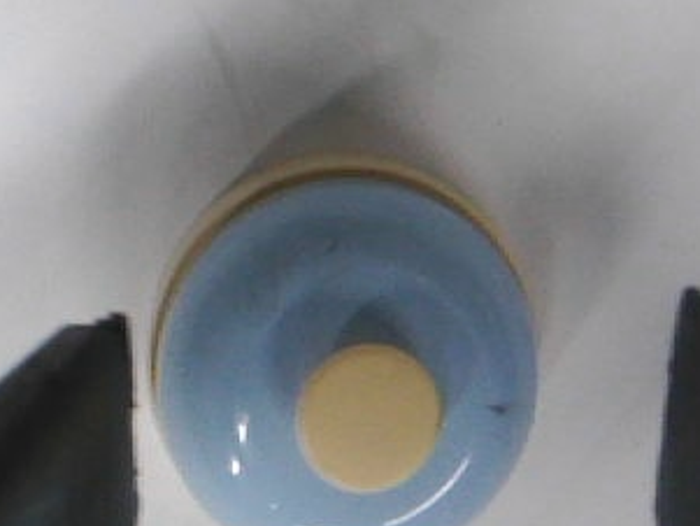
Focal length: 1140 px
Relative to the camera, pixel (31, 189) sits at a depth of 19.2 cm.
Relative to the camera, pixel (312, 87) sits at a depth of 19.2 cm.
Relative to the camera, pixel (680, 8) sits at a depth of 19.3 cm.
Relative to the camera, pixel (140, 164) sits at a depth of 19.2 cm.
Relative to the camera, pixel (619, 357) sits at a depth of 20.4 cm.
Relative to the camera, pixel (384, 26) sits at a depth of 19.1 cm.
